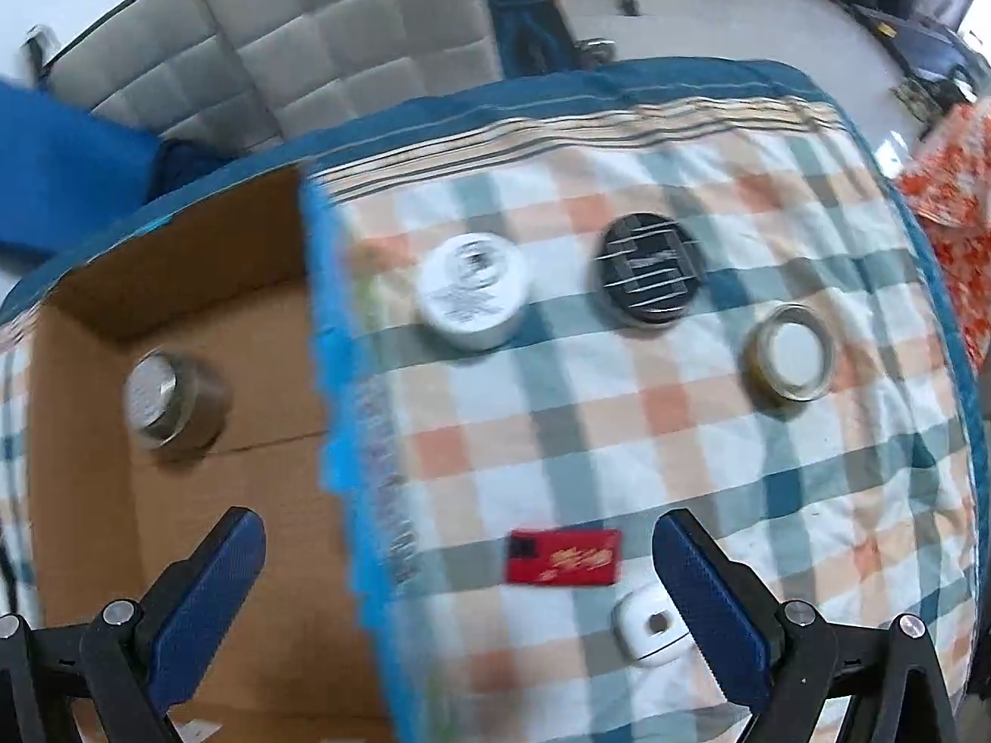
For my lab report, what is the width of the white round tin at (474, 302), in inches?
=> 2.7
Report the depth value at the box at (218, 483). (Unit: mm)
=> 310
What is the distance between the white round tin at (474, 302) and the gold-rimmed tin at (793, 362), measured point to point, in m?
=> 0.217
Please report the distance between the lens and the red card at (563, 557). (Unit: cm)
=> 26.6
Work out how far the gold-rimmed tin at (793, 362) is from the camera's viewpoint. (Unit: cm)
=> 25.1
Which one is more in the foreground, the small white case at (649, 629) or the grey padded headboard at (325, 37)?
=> small white case
